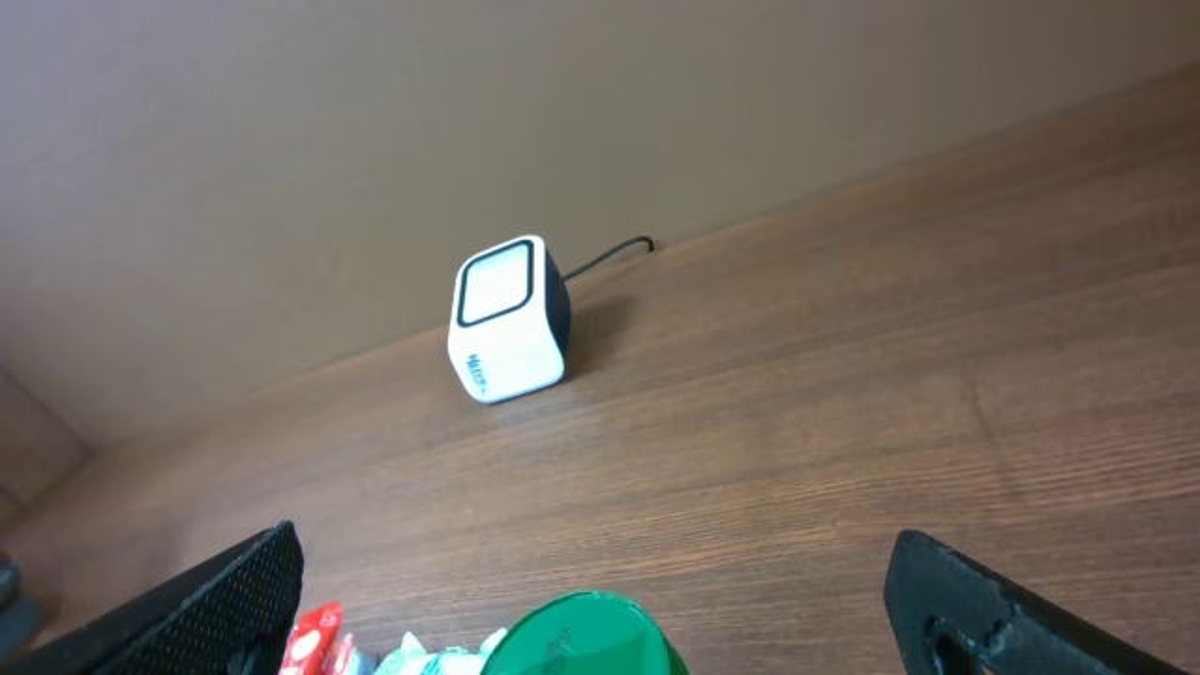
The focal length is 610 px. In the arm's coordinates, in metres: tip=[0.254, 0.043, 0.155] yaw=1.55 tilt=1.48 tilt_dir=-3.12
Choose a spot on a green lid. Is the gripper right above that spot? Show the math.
Green lid: at (589, 636)
Spot straight below the gripper: below the picture
Gap right in the picture ≈ -0.040 m
Gap up in the picture ≈ 0.051 m
Picture right, in the arm's axes = (cos(yaw), sin(yaw)) = (cos(1.55), sin(1.55)) = (0.021, 1.000)
Picture up, in the arm's axes = (-sin(yaw), cos(yaw)) = (-1.000, 0.021)
Move = gap right * picture right + gap up * picture up = -0.040 * (0.021, 1.000) + 0.051 * (-1.000, 0.021) = (-0.052, -0.039) m
Goal = tip + move = (0.254, 0.043) + (-0.052, -0.039) = (0.202, 0.004) m
Length of the move = sqrt((-0.052)^2 + (-0.039)^2) = 0.065 m
Lined up (within 0.02 m)? 0.065 >= 0.02, so no
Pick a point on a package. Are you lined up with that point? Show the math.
Package: at (314, 630)
Spot straight below the gripper: below the picture
Gap right in the picture ≈ -0.211 m
Gap up in the picture ≈ 0.123 m
Picture right, in the arm's axes = (cos(yaw), sin(yaw)) = (cos(1.55), sin(1.55)) = (0.021, 1.000)
Picture up, in the arm's axes = (-sin(yaw), cos(yaw)) = (-1.000, 0.021)
Move = gap right * picture right + gap up * picture up = -0.211 * (0.021, 1.000) + 0.123 * (-1.000, 0.021) = (-0.127, -0.208) m
Goal = tip + move = (0.254, 0.043) + (-0.127, -0.208) = (0.127, -0.165) m
Length of the move = sqrt((-0.127)^2 + (-0.208)^2) = 0.244 m
Lined up (within 0.02 m)? 0.244 >= 0.02, so no
